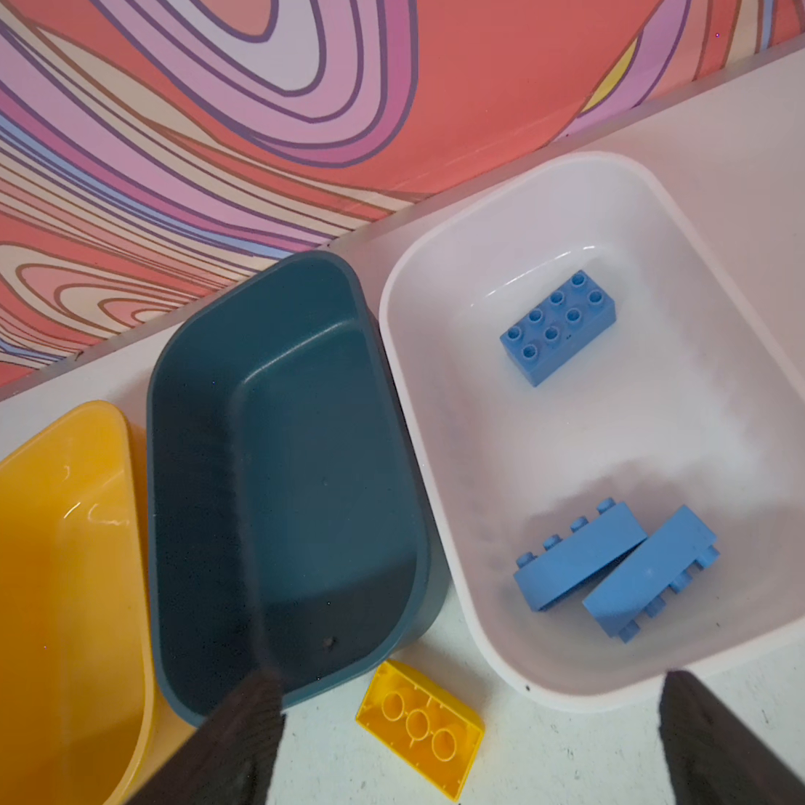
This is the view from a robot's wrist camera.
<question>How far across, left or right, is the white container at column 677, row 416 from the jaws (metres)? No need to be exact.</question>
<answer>right by 0.12 m</answer>
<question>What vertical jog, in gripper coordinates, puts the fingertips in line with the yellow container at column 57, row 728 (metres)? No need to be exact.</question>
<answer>down by 0.24 m</answer>
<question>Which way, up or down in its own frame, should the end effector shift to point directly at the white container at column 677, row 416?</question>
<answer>down</answer>
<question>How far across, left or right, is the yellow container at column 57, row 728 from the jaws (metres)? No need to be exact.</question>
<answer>left by 0.28 m</answer>
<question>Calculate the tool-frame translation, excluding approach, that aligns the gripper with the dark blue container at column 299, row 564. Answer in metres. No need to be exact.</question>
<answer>left by 0.10 m and down by 0.13 m</answer>
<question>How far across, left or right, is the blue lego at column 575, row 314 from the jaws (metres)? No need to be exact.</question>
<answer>right by 0.07 m</answer>
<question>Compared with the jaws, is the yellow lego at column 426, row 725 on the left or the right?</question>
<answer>left</answer>
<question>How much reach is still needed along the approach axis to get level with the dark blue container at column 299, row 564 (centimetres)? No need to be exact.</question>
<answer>18 cm</answer>
